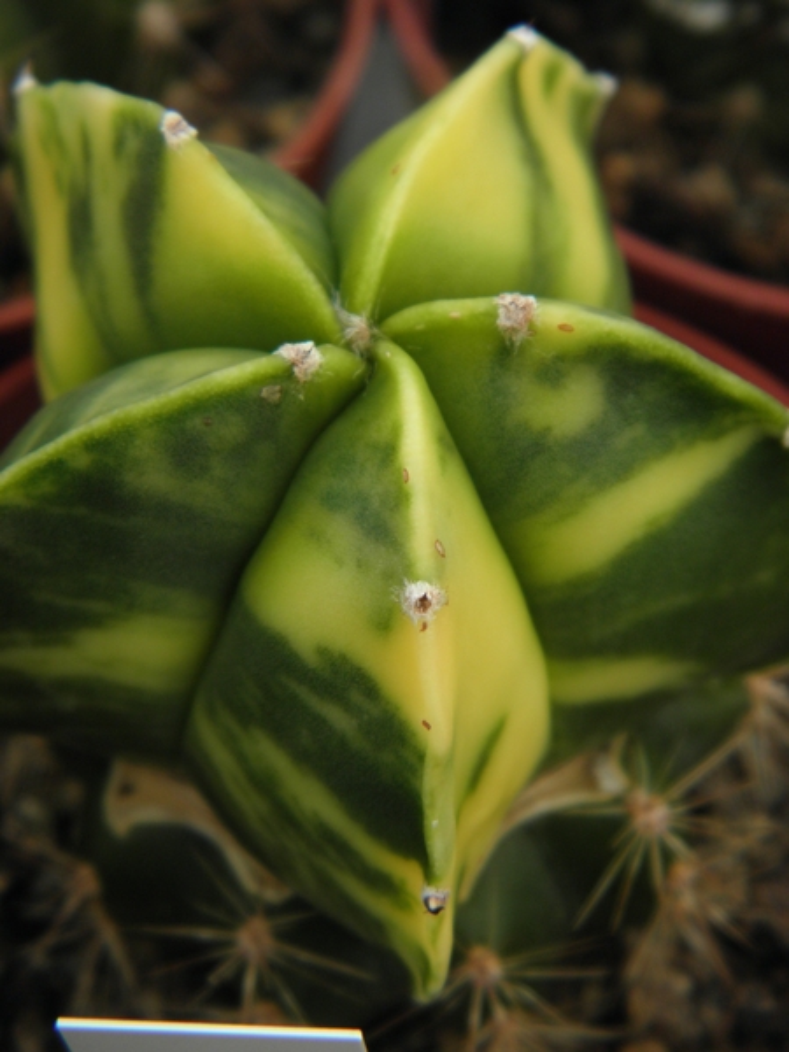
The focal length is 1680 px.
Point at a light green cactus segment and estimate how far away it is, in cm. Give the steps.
Location: (376, 675)
Edge pixels: (386, 344), (418, 991)
Span in the image = √((418 − 386)² + (991 − 344)²) = 648 px
Physical span ≈ 3.6 cm
Depth = focal length × physical span / span in the image = 1680 × 3.6 / 648 = 9.3 cm
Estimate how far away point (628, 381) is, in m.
0.095
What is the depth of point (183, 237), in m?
0.101
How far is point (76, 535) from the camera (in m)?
0.094
